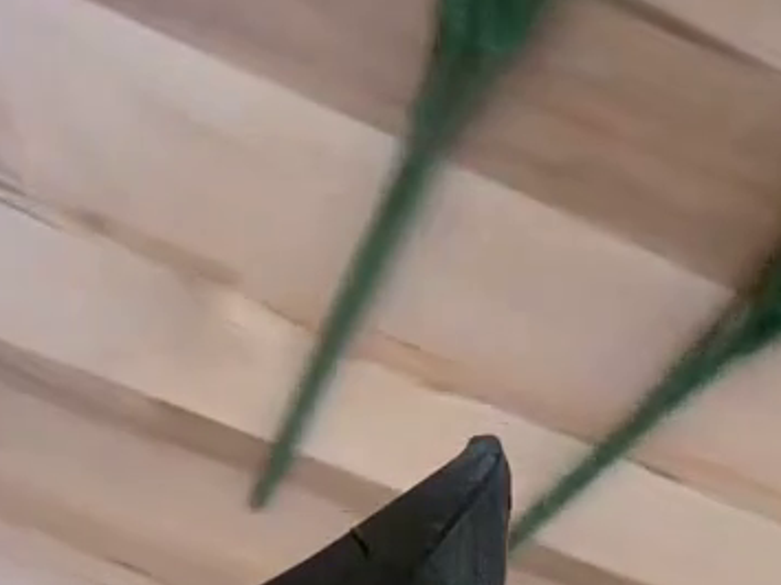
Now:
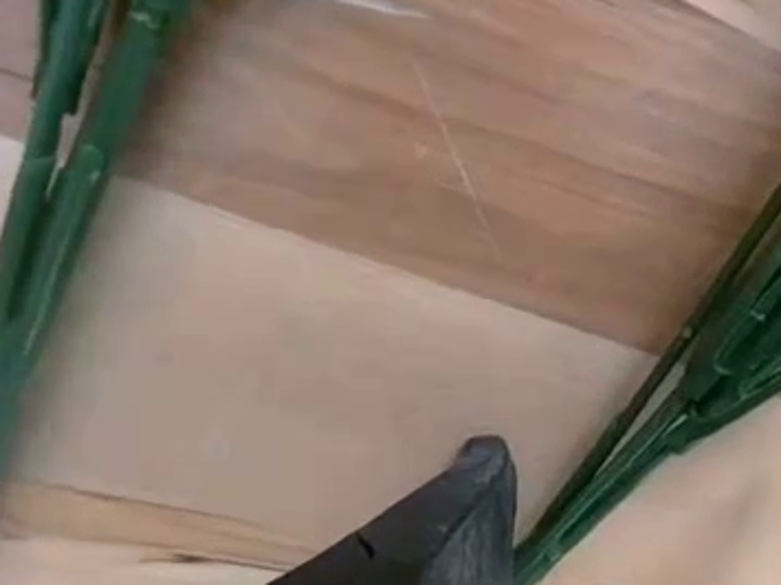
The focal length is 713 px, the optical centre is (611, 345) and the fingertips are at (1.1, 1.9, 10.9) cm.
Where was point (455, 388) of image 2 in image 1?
[615, 299]
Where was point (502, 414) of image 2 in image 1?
[638, 320]
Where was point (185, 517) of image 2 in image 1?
[449, 363]
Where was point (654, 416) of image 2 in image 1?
[732, 334]
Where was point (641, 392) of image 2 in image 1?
[724, 315]
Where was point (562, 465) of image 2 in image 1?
[670, 358]
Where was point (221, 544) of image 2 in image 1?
[466, 382]
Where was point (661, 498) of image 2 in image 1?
[739, 391]
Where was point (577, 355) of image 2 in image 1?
[688, 287]
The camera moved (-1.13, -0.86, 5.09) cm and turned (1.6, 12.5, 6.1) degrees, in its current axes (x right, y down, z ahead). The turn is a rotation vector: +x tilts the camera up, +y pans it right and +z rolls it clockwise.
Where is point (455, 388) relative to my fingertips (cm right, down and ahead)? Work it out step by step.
Match in image 1: (615, 299)
Lens distortion: small
Corrected for the turn = (615, 299) rotated by (-1.6, -12.5, -6.1) degrees = (454, 326)
Parallax in y = 326 - 388 = -62 px
Pixels from centre = 326 - 345 = -19 px
Depth = (focal length × move down - pixels from centre × move ahead) / parallax = (713 × (-0.86) - (-19) × 5.09) / (-62) = (-613.18 - (-96.71)) / (-62) = -516.47 / (-62) = 8.3 cm
Right of the camera = (x - centre x) × depth / focal length = (455 - 611) × 8.3 / 713 = -1.8 cm
Down from the camera = (y - centre y) × depth / focal length = (388 - 345) × 8.3 / 713 = 0.5 cm
From the fingertips = (right, down, depth) - fingertips = (-1.8, 0.5, 8.3) - (1.1, 1.9, 10.9) = (-2.9, -1.4, -2.6) cm
If I closed now, would that point be between the fingertips? no
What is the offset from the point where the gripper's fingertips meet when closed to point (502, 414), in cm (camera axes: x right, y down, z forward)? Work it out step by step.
Match in image 1: (638, 320)
Lens distortion: small
Corrected for the turn = (638, 320) rotated by (-1.6, -12.5, -6.1) degrees = (480, 345)
Parallax in y = 345 - 414 = -69 px
Pixels from centre = 345 - 345 = 0 px
Depth = (focal length × move down - pixels from centre × move ahead) / parallax = (713 × (-0.86) - 0 × 5.09) / (-69) = (-613.18 - 0) / (-69) = -613.18 / (-69) = 8.9 cm
Right of the camera = (x - centre x) × depth / focal length = (502 - 611) × 8.9 / 713 = -1.4 cm
Down from the camera = (y - centre y) × depth / focal length = (414 - 345) × 8.9 / 713 = 0.9 cm
From the fingertips = (right, down, depth) - fingertips = (-1.4, 0.9, 8.9) - (1.1, 1.9, 10.9) = (-2.5, -1.0, -2.0) cm
If I closed now, would that point be between the fingertips? maybe
